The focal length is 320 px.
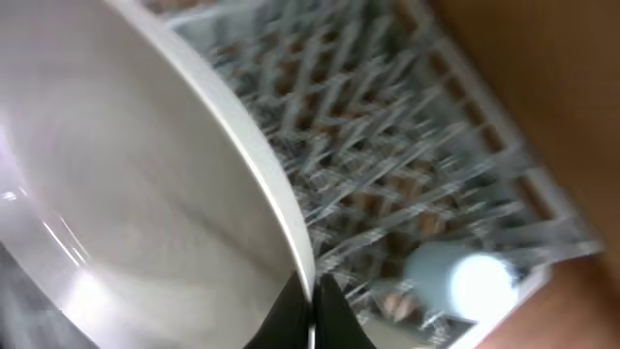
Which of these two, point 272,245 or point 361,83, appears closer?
point 272,245

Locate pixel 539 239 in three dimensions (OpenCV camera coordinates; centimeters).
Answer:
(27.2, 7.8, 36.5)

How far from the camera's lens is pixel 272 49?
0.42 metres

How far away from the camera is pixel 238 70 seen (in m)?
0.41

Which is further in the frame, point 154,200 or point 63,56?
point 154,200

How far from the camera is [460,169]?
40.3cm

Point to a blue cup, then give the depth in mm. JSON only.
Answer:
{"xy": [465, 280], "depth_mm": 284}

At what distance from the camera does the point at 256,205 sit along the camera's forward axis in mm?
99

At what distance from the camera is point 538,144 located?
427 millimetres

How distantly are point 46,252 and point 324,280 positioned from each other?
128mm

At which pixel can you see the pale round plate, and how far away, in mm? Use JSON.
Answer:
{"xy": [126, 194], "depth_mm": 123}

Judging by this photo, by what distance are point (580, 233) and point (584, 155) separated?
0.387 feet

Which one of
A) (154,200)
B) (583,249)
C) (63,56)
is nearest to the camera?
(63,56)

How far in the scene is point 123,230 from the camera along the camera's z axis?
5.22 inches

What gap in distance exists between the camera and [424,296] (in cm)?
32.3

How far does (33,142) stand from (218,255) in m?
0.09

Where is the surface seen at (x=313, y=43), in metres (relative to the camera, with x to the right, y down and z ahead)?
(0.009, -0.177, 0.428)

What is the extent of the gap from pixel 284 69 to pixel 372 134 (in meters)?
0.14

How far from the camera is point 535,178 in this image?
0.36m
